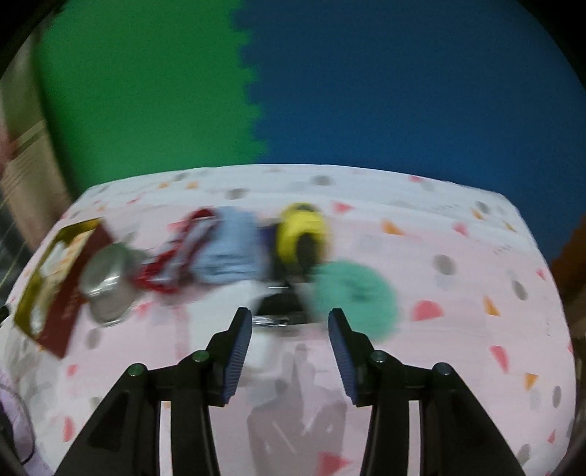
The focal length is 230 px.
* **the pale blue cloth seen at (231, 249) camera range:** 20.3 cm.
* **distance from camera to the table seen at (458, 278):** 20.9 cm.
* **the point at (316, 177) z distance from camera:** 35.5 cm.
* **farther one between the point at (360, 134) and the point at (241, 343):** The point at (360, 134).
